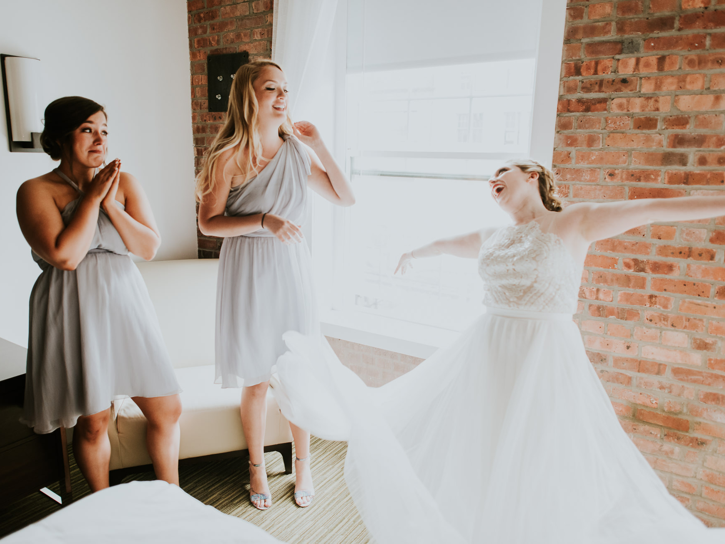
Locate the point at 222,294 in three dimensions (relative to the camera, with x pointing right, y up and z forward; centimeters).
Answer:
(-62, -10, 220)

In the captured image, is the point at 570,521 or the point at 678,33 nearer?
the point at 570,521

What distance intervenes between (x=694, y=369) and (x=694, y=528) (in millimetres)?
1018

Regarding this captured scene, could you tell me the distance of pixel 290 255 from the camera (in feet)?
7.24

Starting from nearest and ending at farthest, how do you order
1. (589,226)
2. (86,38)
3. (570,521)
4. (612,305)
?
(570,521) → (589,226) → (612,305) → (86,38)

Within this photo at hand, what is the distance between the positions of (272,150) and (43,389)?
130 cm

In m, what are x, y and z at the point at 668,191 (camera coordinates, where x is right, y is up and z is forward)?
(1.24, 0.33, 2.07)

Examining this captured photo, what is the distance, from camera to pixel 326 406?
170 centimetres

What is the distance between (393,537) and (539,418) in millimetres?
593

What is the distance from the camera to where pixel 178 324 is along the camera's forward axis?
286 cm

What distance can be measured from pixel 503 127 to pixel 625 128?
65cm

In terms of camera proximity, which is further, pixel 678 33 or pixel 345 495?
pixel 345 495

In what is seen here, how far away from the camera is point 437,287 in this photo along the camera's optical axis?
9.85 ft

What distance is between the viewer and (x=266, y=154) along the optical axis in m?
2.16

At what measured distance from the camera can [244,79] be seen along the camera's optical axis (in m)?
2.05

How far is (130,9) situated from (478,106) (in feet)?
7.23

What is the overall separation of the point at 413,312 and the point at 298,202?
1229 mm

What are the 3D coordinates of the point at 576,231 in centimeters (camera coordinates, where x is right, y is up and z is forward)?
(75, 14, 179)

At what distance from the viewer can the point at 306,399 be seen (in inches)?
66.2

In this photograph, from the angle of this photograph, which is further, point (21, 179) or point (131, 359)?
point (21, 179)

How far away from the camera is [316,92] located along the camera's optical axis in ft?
9.31

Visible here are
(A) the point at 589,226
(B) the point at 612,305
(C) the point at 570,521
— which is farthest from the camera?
(B) the point at 612,305

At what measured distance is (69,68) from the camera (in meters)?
2.76
